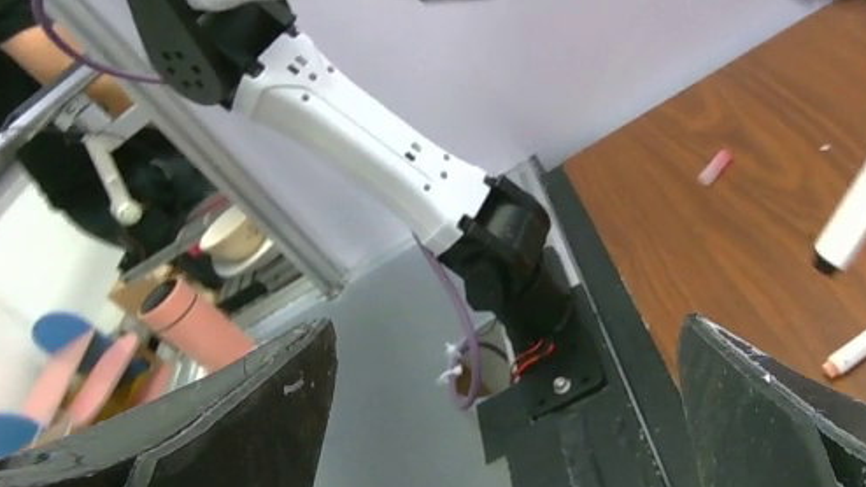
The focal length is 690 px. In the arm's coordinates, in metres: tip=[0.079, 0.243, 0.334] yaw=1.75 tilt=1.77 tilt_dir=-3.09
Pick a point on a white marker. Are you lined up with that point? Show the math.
White marker: at (849, 356)
Spot straight below the gripper: below the picture
Offset right in the picture ≈ 0.080 m
Offset up in the picture ≈ 0.210 m
Picture right, in the arm's axes = (cos(yaw), sin(yaw)) = (cos(1.75), sin(1.75)) = (-0.178, 0.984)
Picture up, in the arm's axes = (-sin(yaw), cos(yaw)) = (-0.984, -0.178)
Move = offset right × picture right + offset up × picture up = 0.080 × (-0.178, 0.984) + 0.210 × (-0.984, -0.178) = (-0.221, 0.041) m
New position = tip + move = (0.079, 0.243) + (-0.221, 0.041) = (-0.142, 0.284) m
Length of the move = √((-0.221)² + 0.041²) = 0.225 m
Lined up (within 0.02 m)? 0.225 ≥ 0.02, so no
